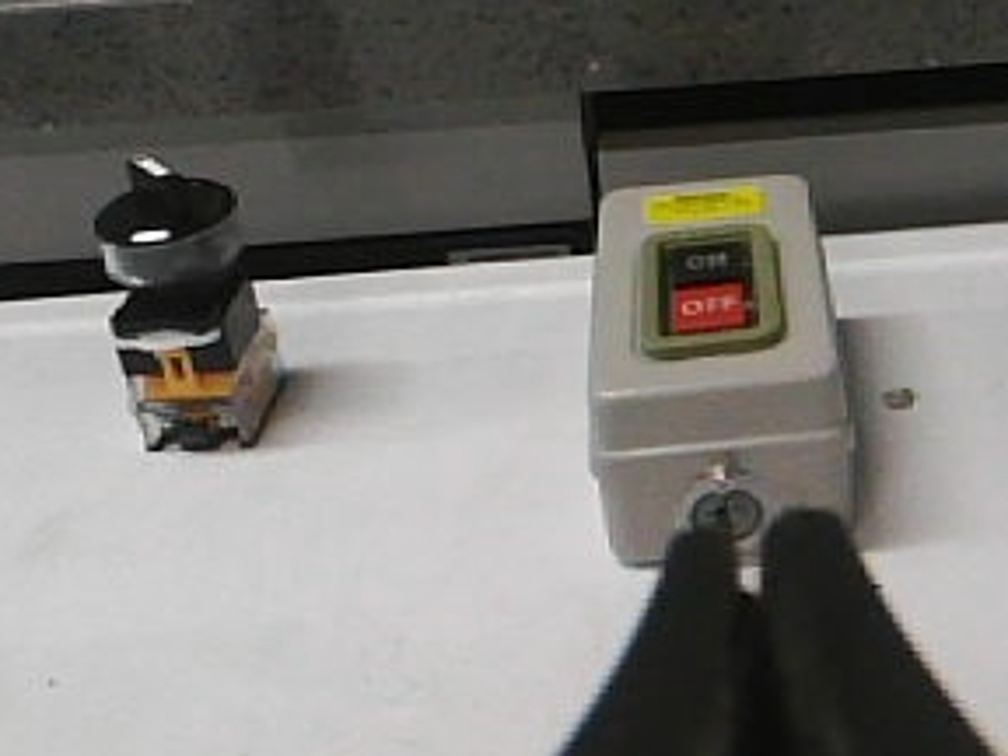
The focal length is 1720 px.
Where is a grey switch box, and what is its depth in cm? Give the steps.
Pixel: (722, 365)
Edge pixels: (589, 383), (842, 349)
Span in the image = sqrt((842 - 589)**2 + (383 - 349)**2) = 255 px
Real span ~ 5.7 cm
Distance from the camera = focal length * real span / span in the image = 1720 * 5.7 / 255 = 38.4 cm
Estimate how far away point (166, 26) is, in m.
0.487
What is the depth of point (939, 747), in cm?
8.3
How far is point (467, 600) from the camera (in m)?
0.394
